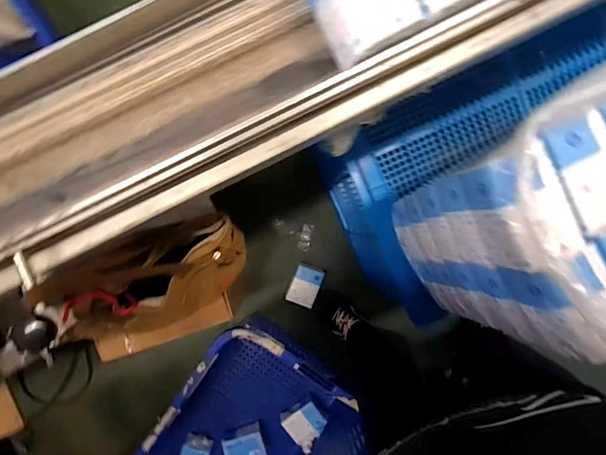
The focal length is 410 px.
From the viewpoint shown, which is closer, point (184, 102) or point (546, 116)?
point (546, 116)

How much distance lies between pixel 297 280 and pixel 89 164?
2.839 feet

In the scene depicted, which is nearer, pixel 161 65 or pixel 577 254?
pixel 577 254

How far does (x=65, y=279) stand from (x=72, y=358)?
3.185 feet

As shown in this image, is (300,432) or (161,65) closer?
(161,65)

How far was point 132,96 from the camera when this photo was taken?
443 millimetres

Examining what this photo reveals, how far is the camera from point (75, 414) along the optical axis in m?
1.319

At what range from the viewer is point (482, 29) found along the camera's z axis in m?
0.437

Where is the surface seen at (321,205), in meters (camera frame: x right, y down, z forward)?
(0.061, -0.069, 1.333)

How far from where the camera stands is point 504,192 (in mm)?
402

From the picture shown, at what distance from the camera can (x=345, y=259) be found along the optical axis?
4.432 feet

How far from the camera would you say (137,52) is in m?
0.454

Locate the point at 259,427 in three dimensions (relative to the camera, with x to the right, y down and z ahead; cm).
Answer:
(-14.2, 65.2, 130.4)

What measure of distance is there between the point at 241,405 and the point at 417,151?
3.221 feet

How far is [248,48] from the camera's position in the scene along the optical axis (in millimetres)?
449

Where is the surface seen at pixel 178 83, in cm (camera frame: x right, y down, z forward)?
(-13.5, -15.5, 44.7)

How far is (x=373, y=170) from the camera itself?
2.736 feet

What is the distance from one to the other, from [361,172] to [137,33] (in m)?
0.495

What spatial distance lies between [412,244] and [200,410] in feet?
3.037

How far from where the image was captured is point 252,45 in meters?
0.449

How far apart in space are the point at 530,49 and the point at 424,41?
56.1cm

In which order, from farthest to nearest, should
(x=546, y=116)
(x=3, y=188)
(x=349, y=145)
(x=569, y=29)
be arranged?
(x=569, y=29)
(x=349, y=145)
(x=3, y=188)
(x=546, y=116)

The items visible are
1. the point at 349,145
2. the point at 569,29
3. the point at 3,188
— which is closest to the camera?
the point at 3,188
